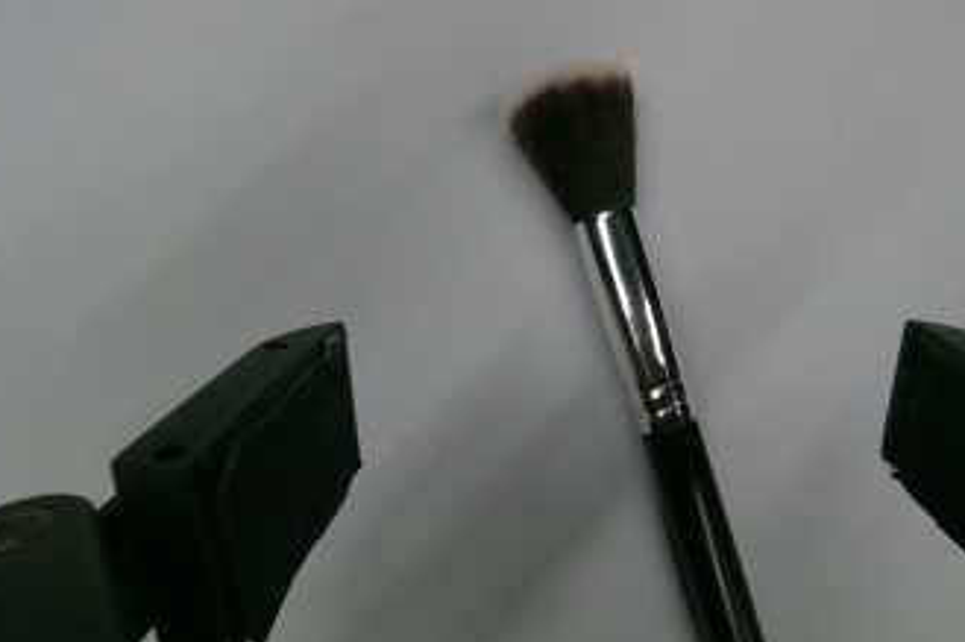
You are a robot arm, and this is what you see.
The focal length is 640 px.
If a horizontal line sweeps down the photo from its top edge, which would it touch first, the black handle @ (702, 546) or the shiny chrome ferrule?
the shiny chrome ferrule

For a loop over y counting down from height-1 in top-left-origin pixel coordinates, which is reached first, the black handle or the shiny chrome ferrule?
the black handle

